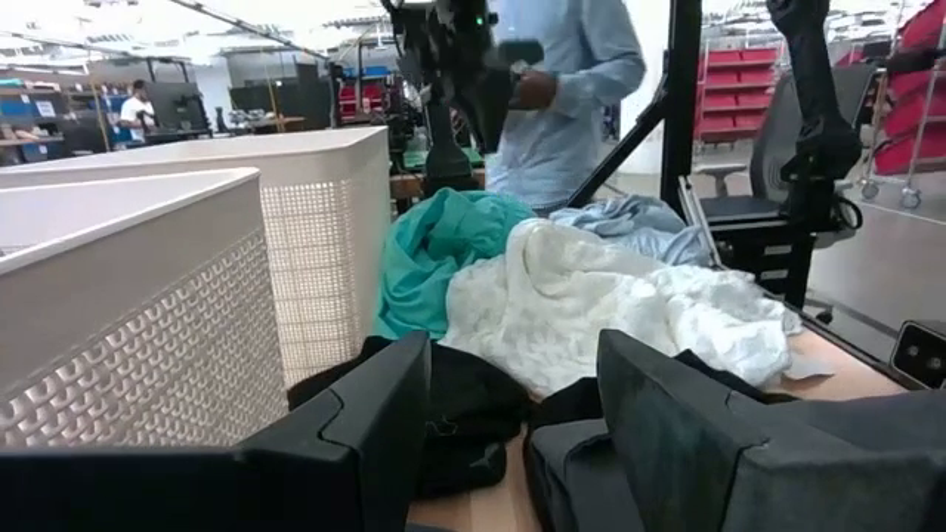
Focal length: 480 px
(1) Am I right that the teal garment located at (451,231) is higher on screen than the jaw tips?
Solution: Yes.
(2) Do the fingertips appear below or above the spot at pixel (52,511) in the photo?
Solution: The fingertips appear above the spot at pixel (52,511) in the photo.
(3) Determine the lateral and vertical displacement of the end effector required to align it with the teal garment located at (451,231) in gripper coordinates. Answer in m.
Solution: In the gripper's frame, pointing the fingers straight at the teal garment located at (451,231) calls for a shift of 0.040 m left and 0.088 m down.
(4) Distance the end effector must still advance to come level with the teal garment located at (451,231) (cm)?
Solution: In the gripper's forward direction, the gap from the tips to the teal garment located at (451,231) measures 43.1 cm.
